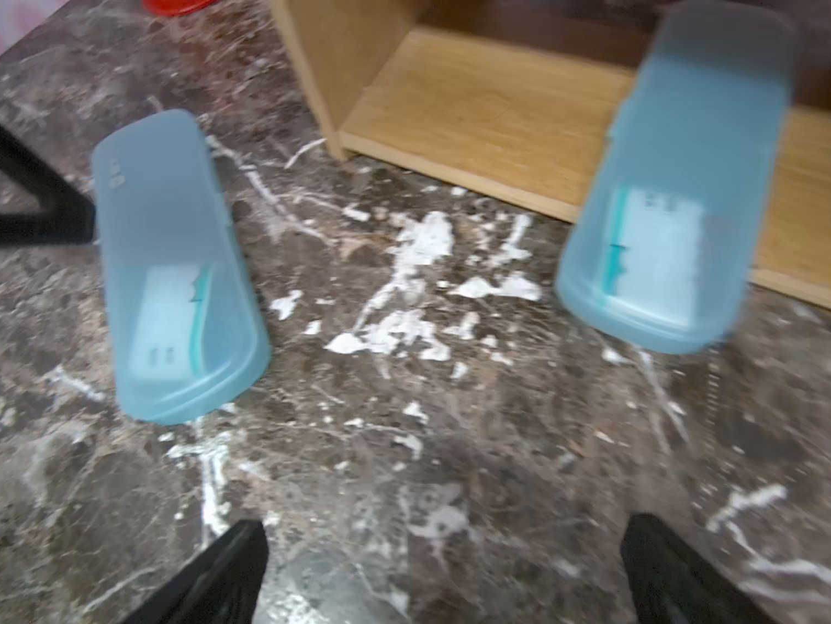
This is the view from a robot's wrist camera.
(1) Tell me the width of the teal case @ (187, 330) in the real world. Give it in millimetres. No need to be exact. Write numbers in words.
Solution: seventy-nine millimetres
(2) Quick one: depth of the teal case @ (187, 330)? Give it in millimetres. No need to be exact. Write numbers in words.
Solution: one hundred ninety-nine millimetres
